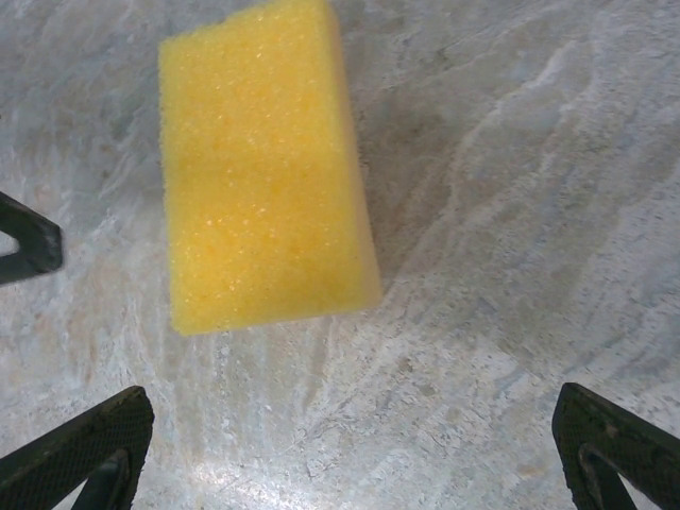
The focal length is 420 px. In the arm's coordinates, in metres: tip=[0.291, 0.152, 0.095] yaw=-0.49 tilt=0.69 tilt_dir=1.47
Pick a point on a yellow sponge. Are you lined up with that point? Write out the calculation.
Yellow sponge: at (270, 233)
Going straight down, the gripper lands at: (413, 370)
Error right in the image ≈ -0.036 m
Error up in the image ≈ 0.049 m
Image right, in the arm's axes = (cos(yaw), sin(yaw)) = (cos(-0.49), sin(-0.49)) = (0.882, -0.471)
Image up, in the arm's axes = (-sin(yaw), cos(yaw)) = (0.471, 0.882)
Move = error right · image right + error up · image up = -0.036 · (0.882, -0.471) + 0.049 · (0.471, 0.882) = (-0.009, 0.060) m
New position = tip + move = (0.291, 0.152) + (-0.009, 0.060) = (0.282, 0.212) m
Length of the move = √((-0.009)² + 0.060²) = 0.061 m
Lined up (within 0.02 m)? 0.061 ≥ 0.02, so no
